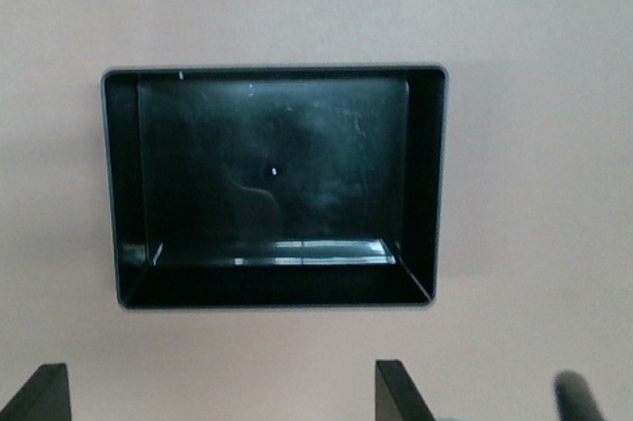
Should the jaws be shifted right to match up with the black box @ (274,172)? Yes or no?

yes

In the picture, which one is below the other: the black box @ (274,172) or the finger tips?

The finger tips appear below the black box @ (274,172) in the picture.

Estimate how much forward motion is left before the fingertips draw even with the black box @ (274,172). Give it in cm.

Something like 44.2 cm.

